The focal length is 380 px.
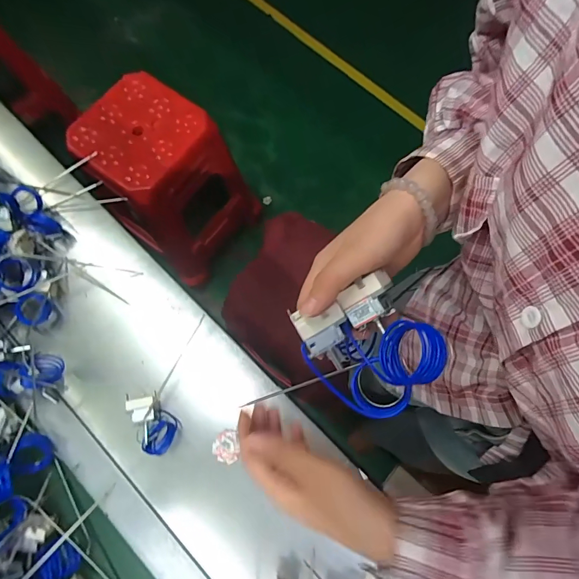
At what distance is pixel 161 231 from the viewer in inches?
42.81

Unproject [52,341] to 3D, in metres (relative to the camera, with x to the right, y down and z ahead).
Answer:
(-0.354, 0.077, 0.566)

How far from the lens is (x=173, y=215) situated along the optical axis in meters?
1.075

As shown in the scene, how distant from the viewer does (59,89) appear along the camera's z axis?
138.2 centimetres

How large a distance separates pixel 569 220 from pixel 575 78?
6.3 centimetres

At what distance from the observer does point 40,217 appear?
0.567 m

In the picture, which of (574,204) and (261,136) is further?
(261,136)

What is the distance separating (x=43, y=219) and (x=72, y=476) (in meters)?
0.367

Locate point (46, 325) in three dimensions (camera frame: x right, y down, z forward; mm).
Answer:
(-354, 53, 554)

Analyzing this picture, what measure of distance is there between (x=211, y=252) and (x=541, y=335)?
1083mm

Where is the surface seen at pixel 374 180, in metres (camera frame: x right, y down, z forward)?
(0.312, -0.402, 1.397)

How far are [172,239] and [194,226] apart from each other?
0.078 meters

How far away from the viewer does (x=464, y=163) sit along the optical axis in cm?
28.2

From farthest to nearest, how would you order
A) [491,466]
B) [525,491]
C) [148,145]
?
[148,145] > [491,466] > [525,491]

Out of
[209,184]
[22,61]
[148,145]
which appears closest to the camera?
[148,145]

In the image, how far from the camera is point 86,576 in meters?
0.478

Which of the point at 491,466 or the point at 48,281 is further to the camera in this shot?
the point at 48,281

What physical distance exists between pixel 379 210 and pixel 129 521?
19.71 inches

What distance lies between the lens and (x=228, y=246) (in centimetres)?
124.1

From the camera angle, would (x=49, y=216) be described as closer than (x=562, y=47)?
No

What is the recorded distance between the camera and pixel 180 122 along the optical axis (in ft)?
2.970

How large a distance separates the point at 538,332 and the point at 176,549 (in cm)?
50.6

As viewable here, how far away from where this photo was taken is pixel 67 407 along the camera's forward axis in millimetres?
523
